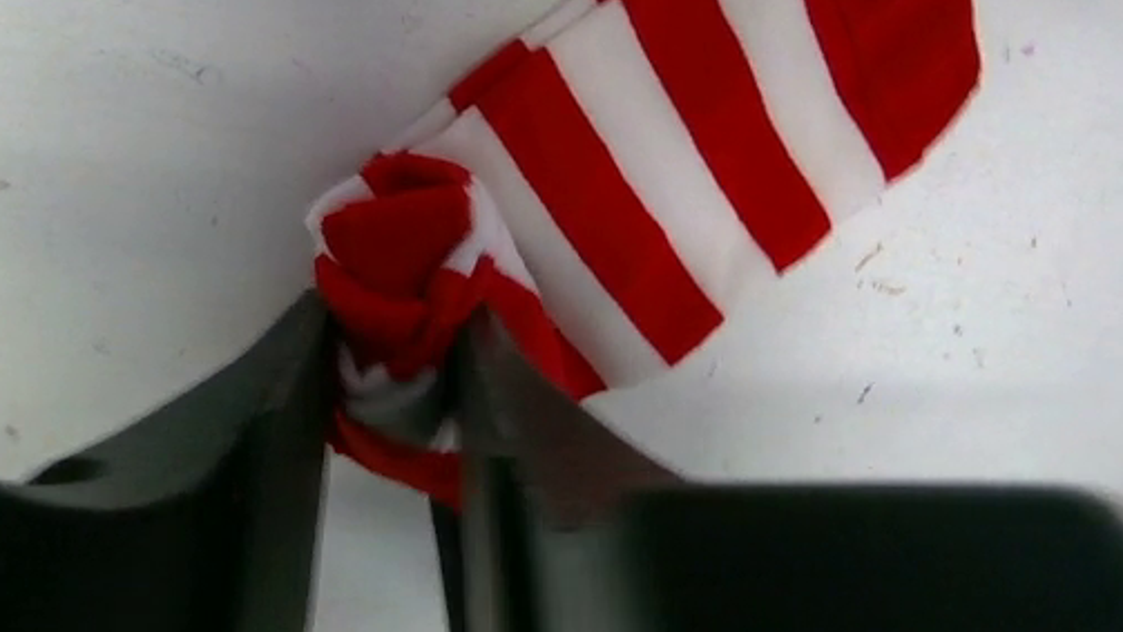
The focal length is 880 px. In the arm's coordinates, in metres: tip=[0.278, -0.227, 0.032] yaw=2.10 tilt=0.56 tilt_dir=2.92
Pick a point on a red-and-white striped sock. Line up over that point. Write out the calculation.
Red-and-white striped sock: at (650, 152)
Going straight down, the gripper lands at: (397, 312)
Offset right in the image: about 0.056 m
Offset up in the image: about 0.016 m
Image right, in the arm's axes = (cos(yaw), sin(yaw)) = (cos(2.10), sin(2.10)) = (-0.505, 0.863)
Image up, in the arm's axes = (-sin(yaw), cos(yaw)) = (-0.863, -0.505)
Move = offset right * image right + offset up * image up = 0.056 * (-0.505, 0.863) + 0.016 * (-0.863, -0.505) = (-0.042, 0.040) m
Goal = tip + move = (0.278, -0.227) + (-0.042, 0.040) = (0.236, -0.187) m
Length of the move = sqrt((-0.042)^2 + 0.040^2) = 0.058 m
Lined up before moving (within 0.02 m)? 0.058 >= 0.02, so no
